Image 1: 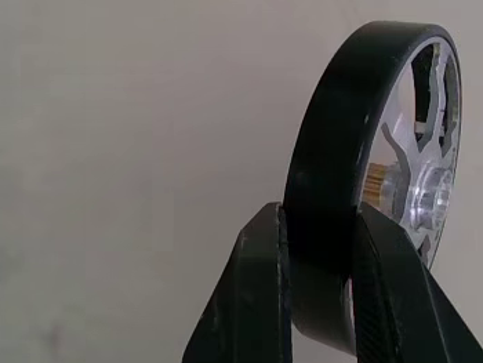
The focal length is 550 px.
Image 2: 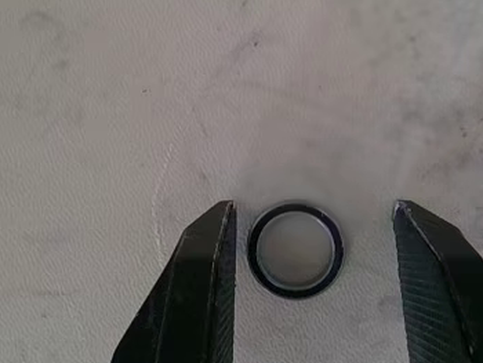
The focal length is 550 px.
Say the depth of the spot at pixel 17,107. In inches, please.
About 4.6 inches.
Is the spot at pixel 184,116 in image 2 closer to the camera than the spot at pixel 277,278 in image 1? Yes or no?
No.
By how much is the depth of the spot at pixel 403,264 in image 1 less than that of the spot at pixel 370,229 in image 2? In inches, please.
1.2 inches.
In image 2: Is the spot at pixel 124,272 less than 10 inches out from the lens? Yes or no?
Yes.
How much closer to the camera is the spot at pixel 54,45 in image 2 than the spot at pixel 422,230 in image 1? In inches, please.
1.0 inches.
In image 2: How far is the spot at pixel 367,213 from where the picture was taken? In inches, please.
About 4.3 inches.
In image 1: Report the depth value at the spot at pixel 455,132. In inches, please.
About 5.7 inches.
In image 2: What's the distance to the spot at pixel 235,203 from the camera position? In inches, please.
About 4.4 inches.
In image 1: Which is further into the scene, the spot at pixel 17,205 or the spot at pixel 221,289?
The spot at pixel 17,205.
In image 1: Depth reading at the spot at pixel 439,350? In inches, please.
About 2.7 inches.
